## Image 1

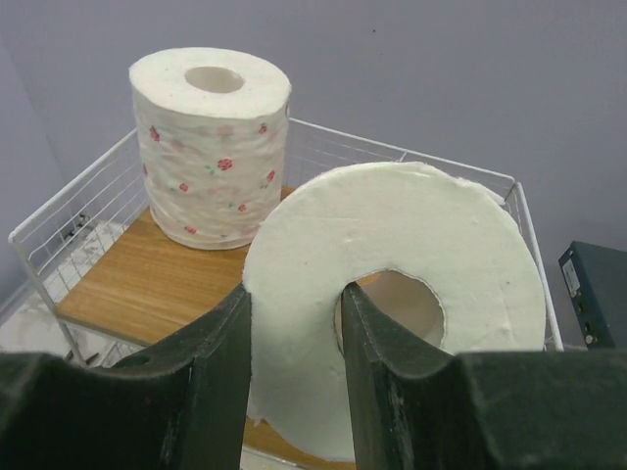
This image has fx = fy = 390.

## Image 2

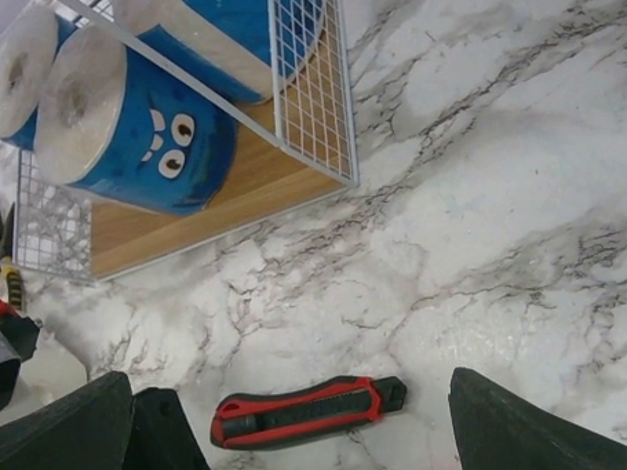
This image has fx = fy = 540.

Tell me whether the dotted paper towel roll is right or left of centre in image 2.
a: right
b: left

b

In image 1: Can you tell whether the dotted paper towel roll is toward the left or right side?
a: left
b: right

a

